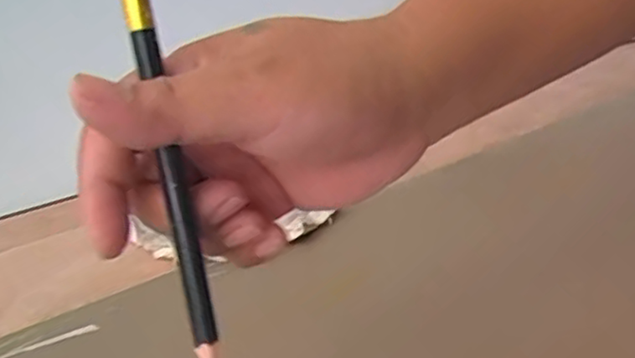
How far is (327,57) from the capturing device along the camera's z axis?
22.0 centimetres

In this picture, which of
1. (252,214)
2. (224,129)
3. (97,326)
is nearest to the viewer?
(224,129)

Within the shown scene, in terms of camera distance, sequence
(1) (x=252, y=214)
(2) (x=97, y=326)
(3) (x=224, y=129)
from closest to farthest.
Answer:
(3) (x=224, y=129)
(1) (x=252, y=214)
(2) (x=97, y=326)

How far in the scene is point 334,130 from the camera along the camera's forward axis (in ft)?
0.73

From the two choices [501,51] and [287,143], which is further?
[501,51]

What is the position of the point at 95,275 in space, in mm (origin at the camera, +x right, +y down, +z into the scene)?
(-155, 67, 463)

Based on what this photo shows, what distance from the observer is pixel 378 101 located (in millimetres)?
227

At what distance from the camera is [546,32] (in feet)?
0.90

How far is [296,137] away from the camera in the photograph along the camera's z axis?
21.9cm

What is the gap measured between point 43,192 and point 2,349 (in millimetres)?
217

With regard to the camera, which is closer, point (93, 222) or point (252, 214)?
point (93, 222)

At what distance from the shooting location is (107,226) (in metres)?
0.22

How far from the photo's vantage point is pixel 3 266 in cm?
48.4

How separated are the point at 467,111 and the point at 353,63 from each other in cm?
7.3

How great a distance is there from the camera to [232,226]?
0.828ft

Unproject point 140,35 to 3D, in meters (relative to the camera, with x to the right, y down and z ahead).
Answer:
(-0.060, -0.049, 0.222)

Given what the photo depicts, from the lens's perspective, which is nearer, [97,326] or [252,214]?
[252,214]

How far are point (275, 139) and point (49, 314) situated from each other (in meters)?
0.27

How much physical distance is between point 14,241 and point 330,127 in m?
0.39

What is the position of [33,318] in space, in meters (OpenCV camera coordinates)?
(-0.179, 0.087, 0.418)

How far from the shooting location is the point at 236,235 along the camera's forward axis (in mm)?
255

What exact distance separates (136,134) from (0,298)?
11.75 inches

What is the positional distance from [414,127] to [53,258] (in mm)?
342
